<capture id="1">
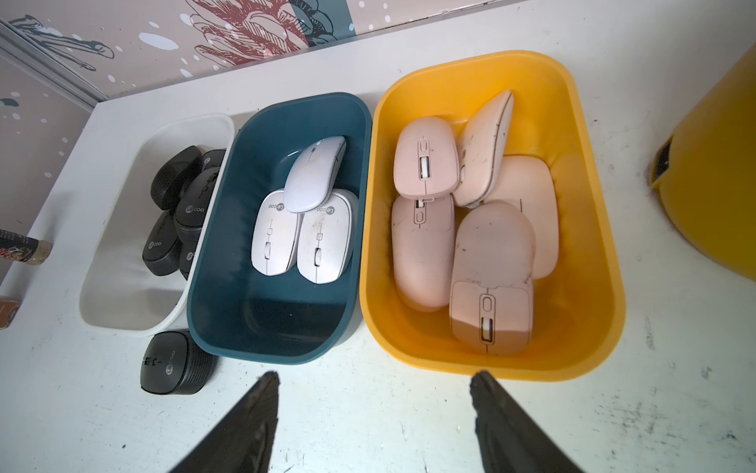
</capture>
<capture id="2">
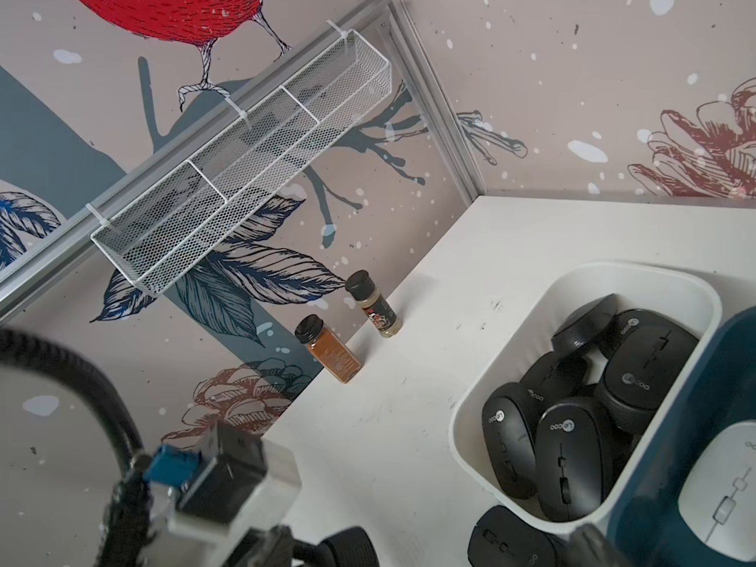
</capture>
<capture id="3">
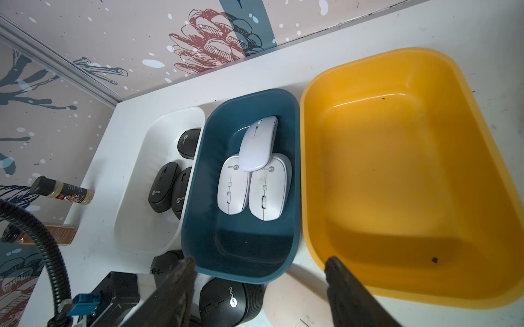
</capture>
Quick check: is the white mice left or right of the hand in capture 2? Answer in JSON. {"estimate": "right"}
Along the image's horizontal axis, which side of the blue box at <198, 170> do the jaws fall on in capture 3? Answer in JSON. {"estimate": "right"}
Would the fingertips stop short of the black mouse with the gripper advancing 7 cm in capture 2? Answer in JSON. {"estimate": true}
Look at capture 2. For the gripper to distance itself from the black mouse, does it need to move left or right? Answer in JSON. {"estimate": "left"}
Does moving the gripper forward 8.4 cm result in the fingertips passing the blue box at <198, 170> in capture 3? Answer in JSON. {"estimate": false}
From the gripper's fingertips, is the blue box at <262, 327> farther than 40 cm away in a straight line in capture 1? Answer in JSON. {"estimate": false}
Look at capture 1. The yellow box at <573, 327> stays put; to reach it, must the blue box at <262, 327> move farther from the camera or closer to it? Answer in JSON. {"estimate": "closer"}
